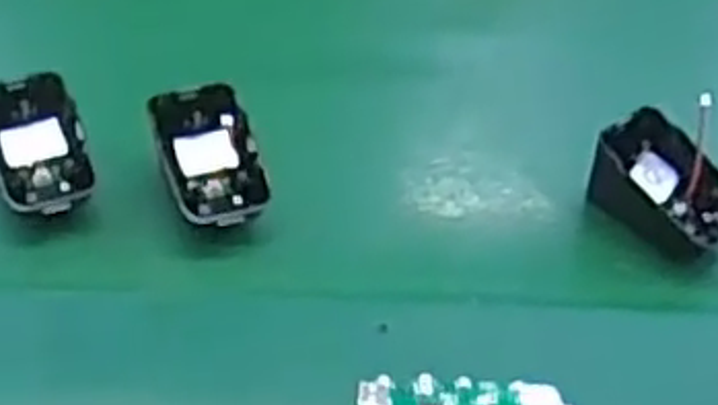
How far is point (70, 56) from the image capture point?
2.327 feet

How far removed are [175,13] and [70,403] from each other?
0.35 meters

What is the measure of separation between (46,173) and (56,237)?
30 mm

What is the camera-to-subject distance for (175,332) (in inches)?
19.18

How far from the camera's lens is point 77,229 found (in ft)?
1.81

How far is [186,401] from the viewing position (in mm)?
466

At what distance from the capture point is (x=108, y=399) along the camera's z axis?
0.46 meters

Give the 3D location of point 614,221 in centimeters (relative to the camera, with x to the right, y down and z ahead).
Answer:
(11.8, 0.8, 58.4)

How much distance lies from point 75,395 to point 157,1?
1.168 ft

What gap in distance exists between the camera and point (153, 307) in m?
0.50

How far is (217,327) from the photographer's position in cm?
49.0

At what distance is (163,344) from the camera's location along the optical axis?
483 mm

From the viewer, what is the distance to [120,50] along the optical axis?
0.72 m

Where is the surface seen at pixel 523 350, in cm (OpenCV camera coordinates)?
(6.7, 6.1, 51.8)

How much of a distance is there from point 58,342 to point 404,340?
0.14 metres

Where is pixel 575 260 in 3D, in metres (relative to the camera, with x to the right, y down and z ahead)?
(0.096, 0.025, 0.563)

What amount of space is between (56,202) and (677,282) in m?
0.28
